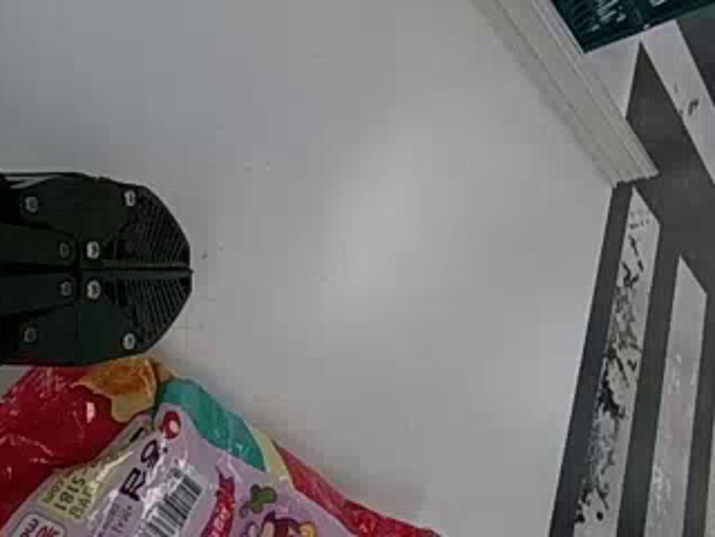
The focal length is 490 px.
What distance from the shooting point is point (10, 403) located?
163 millimetres

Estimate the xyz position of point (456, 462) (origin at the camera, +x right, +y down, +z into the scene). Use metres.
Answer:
(0.071, 0.139, 0.351)

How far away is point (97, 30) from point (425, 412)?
0.287m

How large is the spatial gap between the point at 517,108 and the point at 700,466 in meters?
3.515

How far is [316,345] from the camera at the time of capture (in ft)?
0.901

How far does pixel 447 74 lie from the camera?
36.6cm

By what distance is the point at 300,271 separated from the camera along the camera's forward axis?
10.64 inches

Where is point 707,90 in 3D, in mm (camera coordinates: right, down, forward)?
(2470, -1258, 3486)

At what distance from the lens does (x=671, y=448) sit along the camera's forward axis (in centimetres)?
272.3

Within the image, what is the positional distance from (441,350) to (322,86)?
0.634ft

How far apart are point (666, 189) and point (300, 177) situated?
10.464ft

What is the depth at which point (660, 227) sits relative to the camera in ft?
9.046

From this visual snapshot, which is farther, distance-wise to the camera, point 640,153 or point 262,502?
point 640,153

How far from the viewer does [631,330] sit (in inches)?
95.96

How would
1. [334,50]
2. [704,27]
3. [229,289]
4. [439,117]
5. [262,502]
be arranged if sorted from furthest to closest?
1. [704,27]
2. [439,117]
3. [334,50]
4. [229,289]
5. [262,502]

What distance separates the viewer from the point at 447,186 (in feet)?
1.180

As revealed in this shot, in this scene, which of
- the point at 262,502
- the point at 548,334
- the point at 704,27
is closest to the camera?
the point at 262,502

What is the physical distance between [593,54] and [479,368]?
0.374 metres

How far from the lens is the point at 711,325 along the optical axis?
3.304 metres

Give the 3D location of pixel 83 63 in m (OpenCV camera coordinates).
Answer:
(-0.118, -0.089, 0.204)

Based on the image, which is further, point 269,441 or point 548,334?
point 548,334

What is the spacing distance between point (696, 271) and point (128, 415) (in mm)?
3694

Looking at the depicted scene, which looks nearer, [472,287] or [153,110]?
[153,110]
